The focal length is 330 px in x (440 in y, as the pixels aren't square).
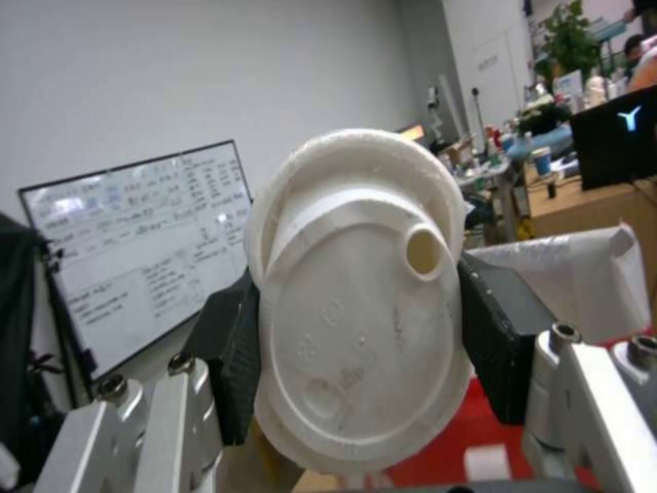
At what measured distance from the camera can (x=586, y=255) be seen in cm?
37.4

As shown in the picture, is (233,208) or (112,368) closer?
(112,368)

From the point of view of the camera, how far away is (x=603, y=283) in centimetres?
36.5

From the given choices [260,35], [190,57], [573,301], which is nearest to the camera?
[573,301]

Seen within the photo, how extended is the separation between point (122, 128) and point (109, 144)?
0.133m

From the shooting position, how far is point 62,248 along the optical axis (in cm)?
186.4

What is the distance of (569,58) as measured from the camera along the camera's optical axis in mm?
4067

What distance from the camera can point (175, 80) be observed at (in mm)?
2593

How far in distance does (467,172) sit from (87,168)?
2552 mm

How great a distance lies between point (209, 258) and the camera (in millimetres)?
2535

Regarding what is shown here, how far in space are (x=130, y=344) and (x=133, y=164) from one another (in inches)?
35.36

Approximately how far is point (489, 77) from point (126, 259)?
4860mm

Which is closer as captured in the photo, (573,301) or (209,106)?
(573,301)

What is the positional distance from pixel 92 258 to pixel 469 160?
2721 millimetres

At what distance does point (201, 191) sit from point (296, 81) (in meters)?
1.608

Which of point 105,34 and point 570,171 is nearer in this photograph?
point 570,171

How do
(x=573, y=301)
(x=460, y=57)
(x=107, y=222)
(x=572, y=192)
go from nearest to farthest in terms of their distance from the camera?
(x=573, y=301), (x=572, y=192), (x=107, y=222), (x=460, y=57)

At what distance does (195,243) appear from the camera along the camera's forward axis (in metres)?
2.462

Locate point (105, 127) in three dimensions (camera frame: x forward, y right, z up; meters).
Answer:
(2.176, -1.459, 0.602)

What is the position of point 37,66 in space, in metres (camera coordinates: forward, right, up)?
(1.961, -1.720, 0.817)

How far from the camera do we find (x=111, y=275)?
2026 mm

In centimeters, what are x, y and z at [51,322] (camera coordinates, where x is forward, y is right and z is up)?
(180.2, -150.4, -29.5)

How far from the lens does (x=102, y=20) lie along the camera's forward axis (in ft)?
7.446
